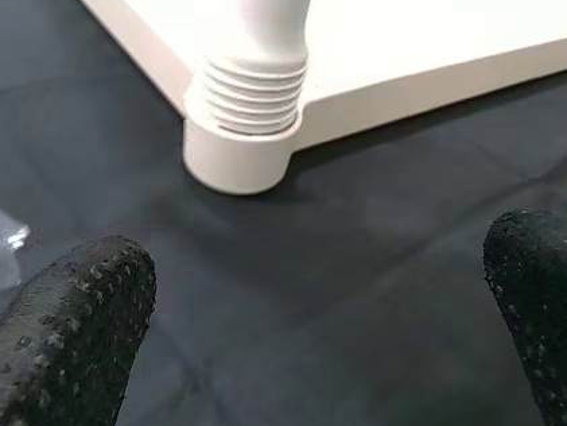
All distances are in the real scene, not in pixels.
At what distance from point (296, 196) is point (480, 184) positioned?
10.3 centimetres

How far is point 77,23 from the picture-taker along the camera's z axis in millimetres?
317

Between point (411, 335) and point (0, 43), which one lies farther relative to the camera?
point (0, 43)

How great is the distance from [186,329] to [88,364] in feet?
0.406

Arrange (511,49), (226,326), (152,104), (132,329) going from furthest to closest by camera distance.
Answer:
(511,49), (152,104), (226,326), (132,329)

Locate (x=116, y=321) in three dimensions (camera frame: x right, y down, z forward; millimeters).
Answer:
(-25, 16, 82)

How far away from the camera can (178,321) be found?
0.195 metres

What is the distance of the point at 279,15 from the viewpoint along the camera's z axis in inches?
7.41

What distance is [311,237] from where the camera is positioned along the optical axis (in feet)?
0.773

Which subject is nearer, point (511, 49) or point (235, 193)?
point (235, 193)

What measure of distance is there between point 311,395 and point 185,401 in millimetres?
42

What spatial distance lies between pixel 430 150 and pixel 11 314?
0.854ft

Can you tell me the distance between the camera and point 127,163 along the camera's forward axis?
0.245 m

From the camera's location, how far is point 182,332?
0.193 meters

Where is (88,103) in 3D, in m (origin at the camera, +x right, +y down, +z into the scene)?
(-0.096, -0.054, 0.269)

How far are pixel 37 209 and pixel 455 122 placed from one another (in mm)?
235

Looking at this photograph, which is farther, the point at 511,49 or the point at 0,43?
the point at 511,49

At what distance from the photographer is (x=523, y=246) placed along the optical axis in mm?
89

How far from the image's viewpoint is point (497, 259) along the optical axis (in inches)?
3.81

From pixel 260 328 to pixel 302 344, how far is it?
0.016 metres

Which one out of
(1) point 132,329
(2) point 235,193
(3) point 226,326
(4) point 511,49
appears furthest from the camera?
(4) point 511,49

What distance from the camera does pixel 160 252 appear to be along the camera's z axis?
215 mm

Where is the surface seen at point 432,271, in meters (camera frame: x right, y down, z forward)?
(0.065, 0.025, 0.237)
